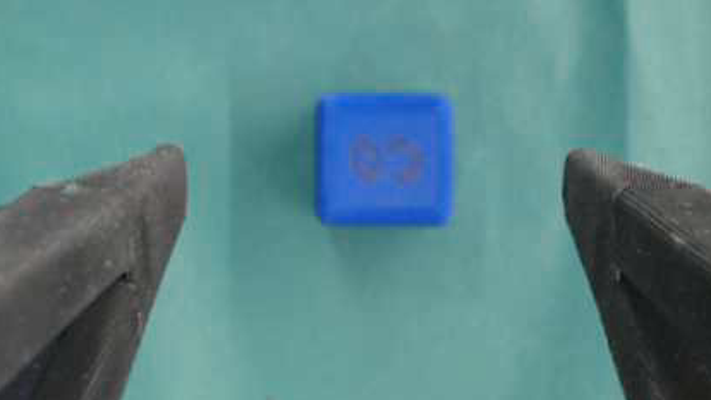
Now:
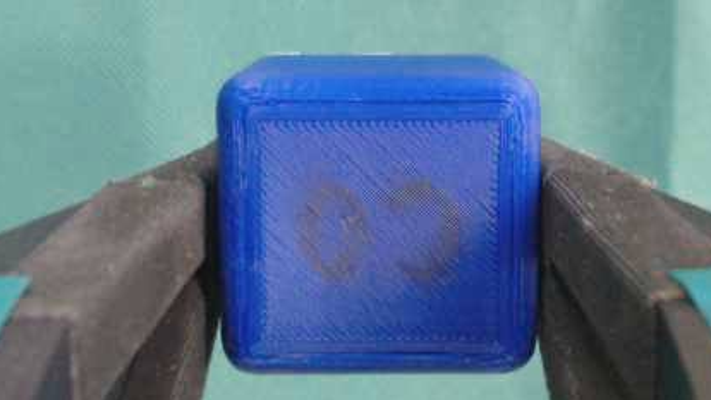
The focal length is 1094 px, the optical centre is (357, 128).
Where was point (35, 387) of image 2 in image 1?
on the gripper
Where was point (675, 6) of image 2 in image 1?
[627, 78]
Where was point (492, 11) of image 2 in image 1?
[492, 81]
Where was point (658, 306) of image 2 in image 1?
on the gripper
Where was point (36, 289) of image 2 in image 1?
on the gripper
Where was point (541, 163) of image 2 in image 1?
moved
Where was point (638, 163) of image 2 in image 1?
hidden
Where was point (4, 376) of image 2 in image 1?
on the gripper
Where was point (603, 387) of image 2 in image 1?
on the gripper
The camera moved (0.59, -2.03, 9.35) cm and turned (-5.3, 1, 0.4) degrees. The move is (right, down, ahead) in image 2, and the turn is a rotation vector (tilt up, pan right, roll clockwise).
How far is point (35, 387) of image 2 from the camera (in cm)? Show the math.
Match in image 1: it moves with the camera, so can't triangulate
Estimated depth ≈ 8.6 cm
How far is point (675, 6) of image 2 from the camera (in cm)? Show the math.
Match in image 1: (627, 78)
Lens distortion: small
With the camera's turn undone = (627, 78) rotated by (5.3, -1, -0.4) degrees = (608, -26)
Disparity in x = 608 - 675 = -67 px
Pixels from centre = 608 - 357 = 251 px
Depth = (focal length × move right - pixels from centre × move ahead) / disparity = (1094 × 0.59 - 251 × 9.35) / (-67) = (645.46 - 2346.85) / (-67) = -1701.39 / (-67) = 25.4 cm
